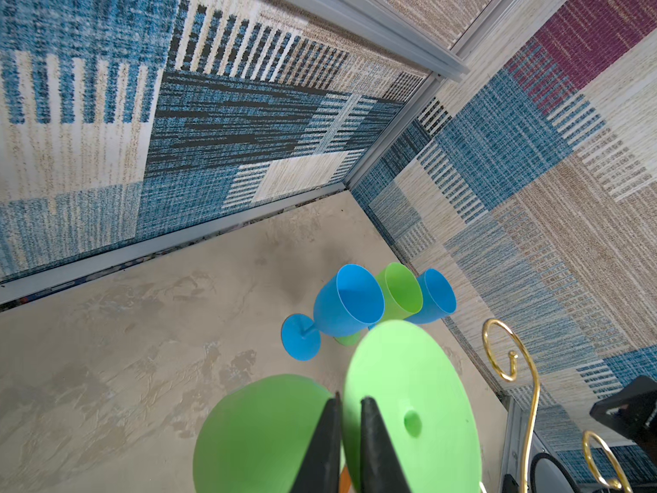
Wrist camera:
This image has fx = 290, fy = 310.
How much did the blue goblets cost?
Can't tell from the photo.
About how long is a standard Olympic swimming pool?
An Olympic swimming pool is 50 metres long.
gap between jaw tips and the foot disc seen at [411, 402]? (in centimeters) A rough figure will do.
4
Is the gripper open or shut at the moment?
It looks nearly closed, with only a small gap between its two dark fingers.
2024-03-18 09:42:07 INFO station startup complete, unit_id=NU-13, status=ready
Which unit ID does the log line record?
The log line records the unit ID NU-13.
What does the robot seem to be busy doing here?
It seems to be picking up or moving plastic goblets.
